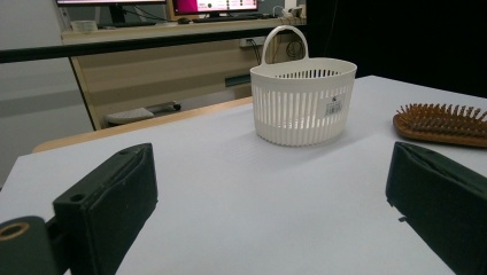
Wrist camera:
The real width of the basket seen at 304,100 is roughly 5.6 in.
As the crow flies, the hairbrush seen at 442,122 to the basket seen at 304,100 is 8.6 in.
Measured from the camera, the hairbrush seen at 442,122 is 14.2 in away.
